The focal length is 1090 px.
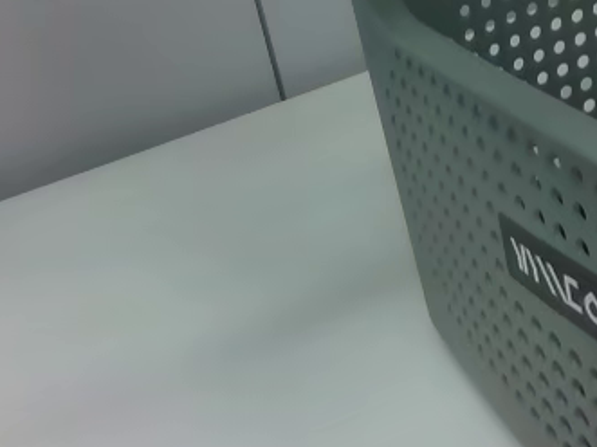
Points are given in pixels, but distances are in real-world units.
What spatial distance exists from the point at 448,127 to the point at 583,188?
0.253 feet

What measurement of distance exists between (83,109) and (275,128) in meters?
0.125

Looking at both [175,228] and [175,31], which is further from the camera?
[175,31]

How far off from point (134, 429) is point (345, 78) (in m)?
0.363

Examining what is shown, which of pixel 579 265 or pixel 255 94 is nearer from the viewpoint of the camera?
pixel 579 265

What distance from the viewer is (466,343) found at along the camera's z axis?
0.396m

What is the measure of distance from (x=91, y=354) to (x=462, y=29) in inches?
8.81

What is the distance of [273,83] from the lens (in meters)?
0.732

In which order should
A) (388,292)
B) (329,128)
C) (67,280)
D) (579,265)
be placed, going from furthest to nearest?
(329,128) > (67,280) > (388,292) > (579,265)

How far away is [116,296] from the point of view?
0.547 meters

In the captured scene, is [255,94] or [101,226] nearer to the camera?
[101,226]

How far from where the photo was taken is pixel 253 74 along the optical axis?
72.6 cm

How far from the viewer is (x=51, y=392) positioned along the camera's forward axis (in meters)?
0.489

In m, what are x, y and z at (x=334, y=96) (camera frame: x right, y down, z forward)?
(0.023, -0.082, 0.704)

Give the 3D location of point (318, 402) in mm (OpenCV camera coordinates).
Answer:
(8, 72, 435)

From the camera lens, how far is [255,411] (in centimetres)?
44.0

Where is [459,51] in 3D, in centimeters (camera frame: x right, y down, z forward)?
(4.4, -4.7, 29.8)

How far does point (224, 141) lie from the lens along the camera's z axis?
68.2cm

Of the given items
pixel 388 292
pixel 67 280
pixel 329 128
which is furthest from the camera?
pixel 329 128

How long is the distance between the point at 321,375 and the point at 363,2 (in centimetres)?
16.8

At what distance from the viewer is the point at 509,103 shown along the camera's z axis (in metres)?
0.264

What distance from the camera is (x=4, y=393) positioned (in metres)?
0.496

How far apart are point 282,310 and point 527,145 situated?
0.244 meters
